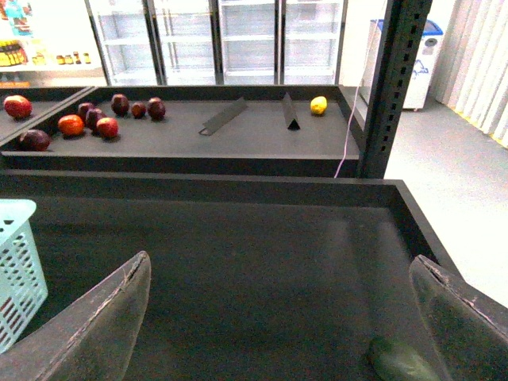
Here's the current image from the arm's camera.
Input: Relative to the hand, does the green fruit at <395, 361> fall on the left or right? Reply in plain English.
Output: To reach the green fruit at <395, 361>, the hand has to go right.
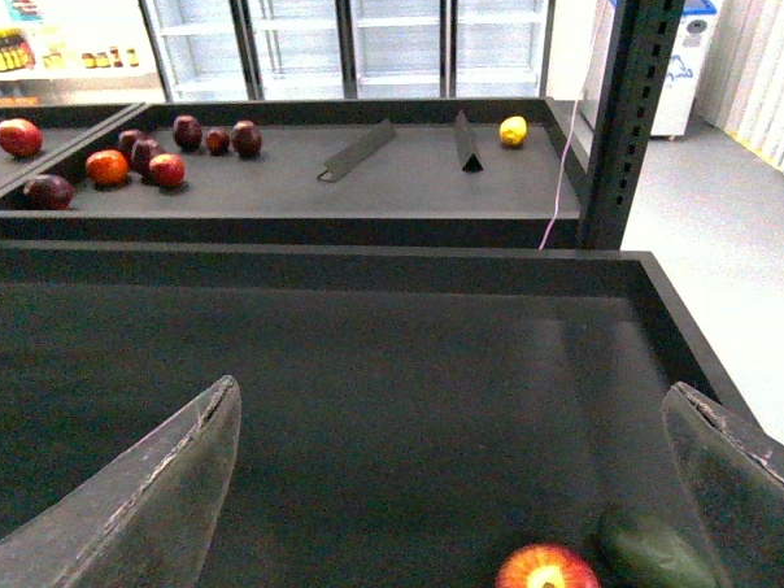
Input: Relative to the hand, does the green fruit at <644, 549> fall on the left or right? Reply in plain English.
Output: To reach the green fruit at <644, 549>, the hand has to go right.
